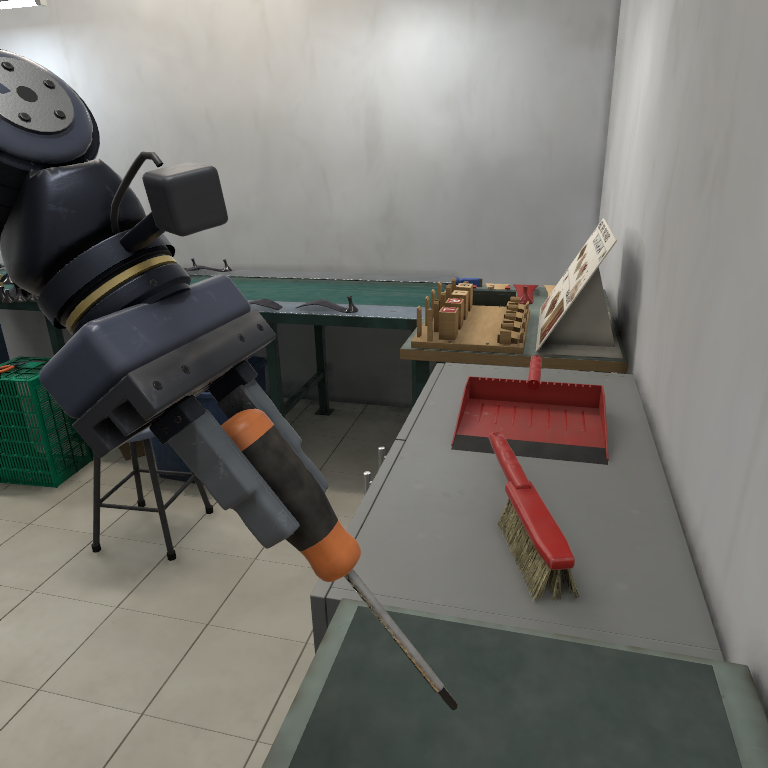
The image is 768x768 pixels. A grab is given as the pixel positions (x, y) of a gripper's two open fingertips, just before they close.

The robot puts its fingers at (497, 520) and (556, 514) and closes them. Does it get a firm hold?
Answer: Yes

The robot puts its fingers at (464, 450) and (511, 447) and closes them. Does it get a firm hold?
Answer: No

